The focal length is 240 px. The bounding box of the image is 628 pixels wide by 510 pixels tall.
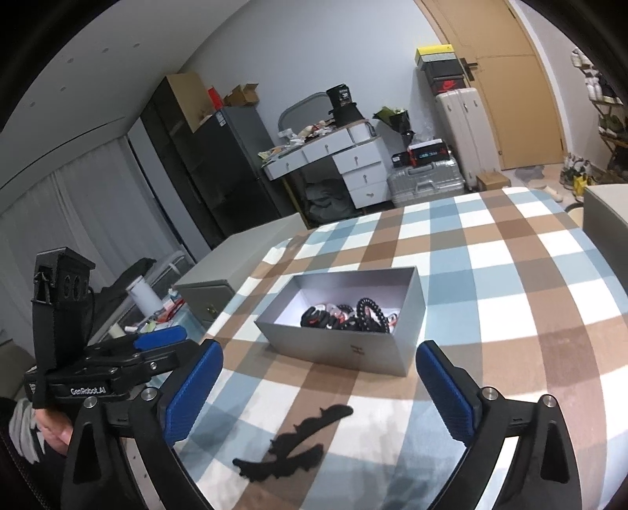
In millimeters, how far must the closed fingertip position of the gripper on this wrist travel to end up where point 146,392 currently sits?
93

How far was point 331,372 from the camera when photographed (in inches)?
9.90

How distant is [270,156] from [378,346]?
78.56 inches

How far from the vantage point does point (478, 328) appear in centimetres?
20.8

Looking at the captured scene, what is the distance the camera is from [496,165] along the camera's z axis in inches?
45.37

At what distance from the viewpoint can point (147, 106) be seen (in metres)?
1.80

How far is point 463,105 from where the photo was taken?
1.02m

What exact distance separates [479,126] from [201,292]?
66.84 inches

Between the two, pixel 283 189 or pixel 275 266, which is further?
pixel 283 189

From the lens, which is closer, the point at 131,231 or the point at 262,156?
the point at 262,156

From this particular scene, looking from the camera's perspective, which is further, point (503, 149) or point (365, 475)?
point (503, 149)

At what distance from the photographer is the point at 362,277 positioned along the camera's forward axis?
0.28 meters

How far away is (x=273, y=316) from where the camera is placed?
1.021 feet

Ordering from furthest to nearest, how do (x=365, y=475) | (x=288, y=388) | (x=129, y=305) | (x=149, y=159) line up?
(x=149, y=159) > (x=129, y=305) > (x=288, y=388) > (x=365, y=475)

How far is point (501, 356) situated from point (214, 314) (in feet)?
2.46

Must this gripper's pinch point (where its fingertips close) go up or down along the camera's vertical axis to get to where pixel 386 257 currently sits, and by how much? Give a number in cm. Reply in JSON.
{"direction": "up", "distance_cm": 6.3}

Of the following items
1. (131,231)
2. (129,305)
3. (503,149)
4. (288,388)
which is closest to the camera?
(288,388)

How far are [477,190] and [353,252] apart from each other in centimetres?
136.5

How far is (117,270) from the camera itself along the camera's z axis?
7.593 ft

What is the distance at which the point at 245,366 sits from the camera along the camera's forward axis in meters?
0.32

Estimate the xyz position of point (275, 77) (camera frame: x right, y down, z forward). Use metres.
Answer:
(-0.427, -1.844, 1.701)

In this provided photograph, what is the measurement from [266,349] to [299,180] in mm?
2185

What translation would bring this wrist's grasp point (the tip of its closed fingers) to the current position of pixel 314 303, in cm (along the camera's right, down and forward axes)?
(-1.1, 0.9, 23.1)

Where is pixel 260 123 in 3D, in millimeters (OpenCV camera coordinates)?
(-599, -1467, 1998)

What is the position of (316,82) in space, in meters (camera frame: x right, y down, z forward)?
(-0.039, -1.669, 1.643)

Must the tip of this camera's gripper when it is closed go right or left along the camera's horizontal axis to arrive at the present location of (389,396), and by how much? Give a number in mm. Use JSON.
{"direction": "right", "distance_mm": 63}

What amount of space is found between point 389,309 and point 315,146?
1.64 meters
